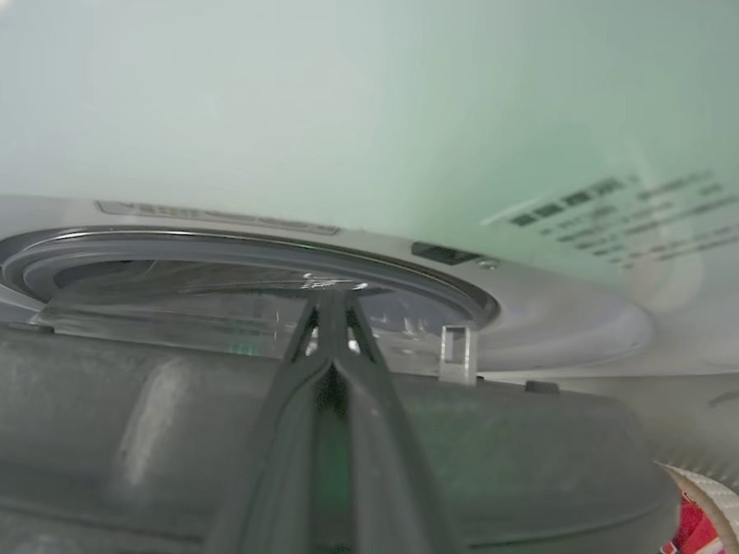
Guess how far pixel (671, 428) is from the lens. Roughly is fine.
50 cm
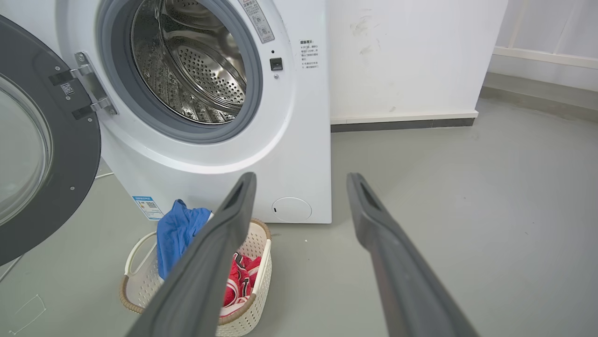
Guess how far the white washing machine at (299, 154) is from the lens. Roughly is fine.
54 cm
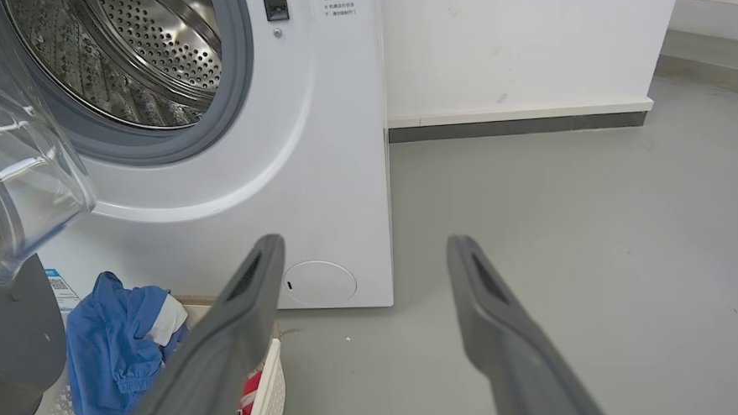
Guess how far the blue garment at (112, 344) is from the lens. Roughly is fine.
53 cm
